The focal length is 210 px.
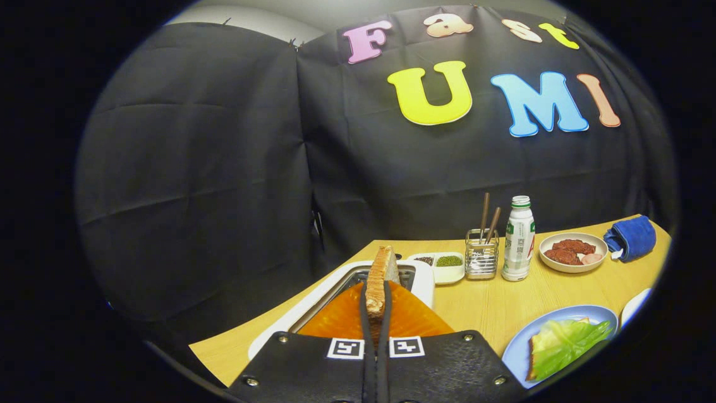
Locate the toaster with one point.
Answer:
(343,288)

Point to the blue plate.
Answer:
[519, 350]

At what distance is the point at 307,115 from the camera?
861 millimetres

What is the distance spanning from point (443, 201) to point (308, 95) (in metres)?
0.80

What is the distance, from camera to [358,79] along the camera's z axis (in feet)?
2.48

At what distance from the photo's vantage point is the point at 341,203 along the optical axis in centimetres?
87.5

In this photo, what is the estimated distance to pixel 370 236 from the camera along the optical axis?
83.5 centimetres

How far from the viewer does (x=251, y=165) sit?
2.157 feet

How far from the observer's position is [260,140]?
2.243 feet

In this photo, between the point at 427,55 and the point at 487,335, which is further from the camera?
the point at 427,55

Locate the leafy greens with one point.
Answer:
[567, 340]

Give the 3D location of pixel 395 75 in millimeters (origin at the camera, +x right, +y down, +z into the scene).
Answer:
(138, -586, 680)

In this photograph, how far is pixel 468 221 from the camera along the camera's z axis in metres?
0.64

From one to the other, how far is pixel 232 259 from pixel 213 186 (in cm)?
28.0

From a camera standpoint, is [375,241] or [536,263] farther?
[375,241]

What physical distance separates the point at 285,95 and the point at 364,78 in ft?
1.17

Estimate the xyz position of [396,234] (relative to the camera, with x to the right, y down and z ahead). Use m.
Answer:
(0.147, 0.147, 0.778)

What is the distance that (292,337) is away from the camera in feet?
0.21

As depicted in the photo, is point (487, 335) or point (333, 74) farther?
point (333, 74)

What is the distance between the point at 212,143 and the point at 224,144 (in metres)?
0.05
